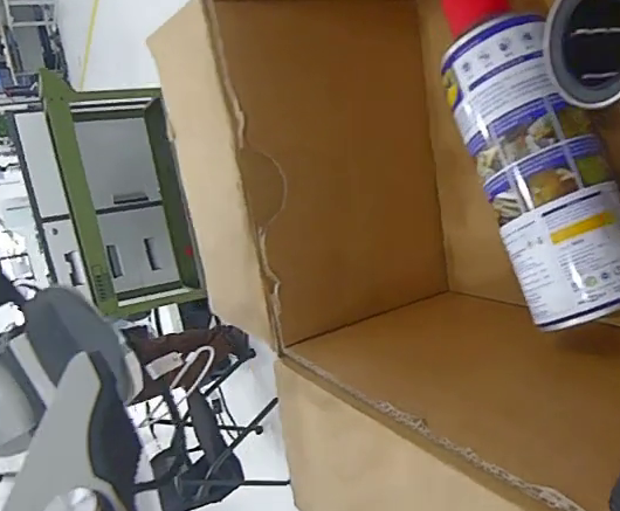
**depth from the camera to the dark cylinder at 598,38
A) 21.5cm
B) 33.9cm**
A)

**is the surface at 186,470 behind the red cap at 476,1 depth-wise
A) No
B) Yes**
B)

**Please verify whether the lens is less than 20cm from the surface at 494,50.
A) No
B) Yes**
A)

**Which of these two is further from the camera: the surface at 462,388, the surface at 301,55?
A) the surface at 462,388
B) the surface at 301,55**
B)

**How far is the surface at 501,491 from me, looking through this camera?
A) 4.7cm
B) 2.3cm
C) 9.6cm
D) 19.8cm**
D)

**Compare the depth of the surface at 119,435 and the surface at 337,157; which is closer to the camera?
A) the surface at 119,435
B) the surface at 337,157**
A)

